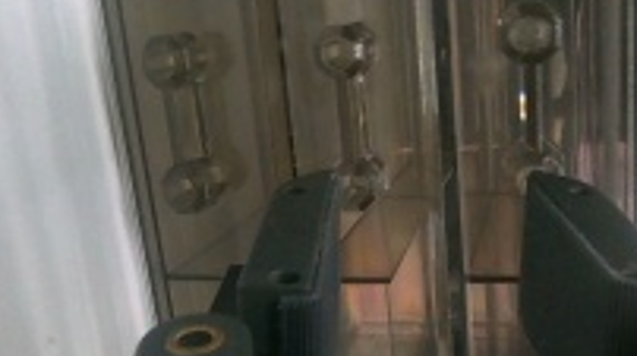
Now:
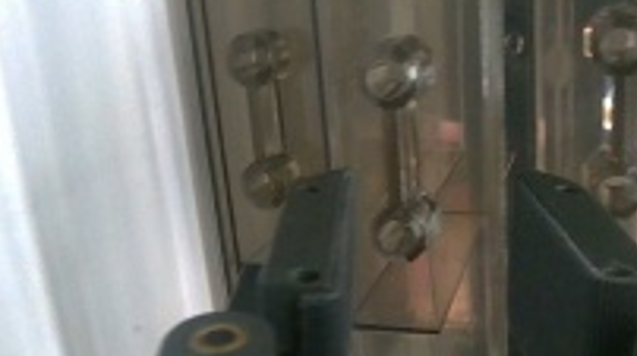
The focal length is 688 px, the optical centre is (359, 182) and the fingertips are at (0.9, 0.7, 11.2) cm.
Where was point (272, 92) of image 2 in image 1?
[191, 95]
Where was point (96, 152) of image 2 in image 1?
[13, 162]
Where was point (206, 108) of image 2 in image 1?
[127, 117]
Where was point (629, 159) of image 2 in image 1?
[544, 148]
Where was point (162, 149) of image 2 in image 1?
[83, 159]
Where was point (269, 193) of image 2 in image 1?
[189, 198]
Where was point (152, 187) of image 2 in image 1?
[73, 198]
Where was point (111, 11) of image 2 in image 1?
[21, 12]
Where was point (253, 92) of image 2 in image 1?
[170, 95]
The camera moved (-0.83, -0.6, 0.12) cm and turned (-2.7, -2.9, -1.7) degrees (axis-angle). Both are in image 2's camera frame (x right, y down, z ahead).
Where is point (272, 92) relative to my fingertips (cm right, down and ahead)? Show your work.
Same point in image 1: (191, 95)
Lens distortion: small
With the camera's turn undone = (191, 95) rotated by (2.7, 2.9, 1.7) degrees = (230, 59)
Parallax in x = 230 - 272 = -42 px
Pixels from centre = 230 - 359 = -129 px
Depth = (focal length × move right - pixels from centre × move ahead) / parallax = (688 × (-0.83) - (-129) × 0.12) / (-42) = (-571.04 - (-15.48)) / (-42) = -555.56 / (-42) = 13.2 cm
Right of the camera = (x - centre x) × depth / focal length = (272 - 359) × 13.2 / 688 = -1.7 cm
Down from the camera = (y - centre y) × depth / focal length = (92 - 182) × 13.2 / 688 = -1.7 cm
Offset = (right, down, depth) - fingertips = (-1.7, -1.7, 13.2) - (0.9, 0.7, 11.2) = (-2.6, -2.4, 2.0) cm
Between the fingers? no
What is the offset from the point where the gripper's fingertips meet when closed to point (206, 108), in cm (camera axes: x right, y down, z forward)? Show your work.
Same point in image 1: (127, 117)
Lens distortion: small
With the camera's turn undone = (127, 117) rotated by (2.7, 2.9, 1.7) degrees = (166, 79)
Parallax in x = 166 - 206 = -40 px
Pixels from centre = 166 - 359 = -193 px
Depth = (focal length × move right - pixels from centre × move ahead) / parallax = (688 × (-0.83) - (-193) × 0.12) / (-40) = (-571.04 - (-23.16)) / (-40) = -547.88 / (-40) = 13.7 cm
Right of the camera = (x - centre x) × depth / focal length = (206 - 359) × 13.7 / 688 = -3.0 cm
Down from the camera = (y - centre y) × depth / focal length = (108 - 182) × 13.7 / 688 = -1.5 cm
Offset = (right, down, depth) - fingertips = (-3.0, -1.5, 13.7) - (0.9, 0.7, 11.2) = (-3.9, -2.2, 2.5) cm
Between the fingers? no
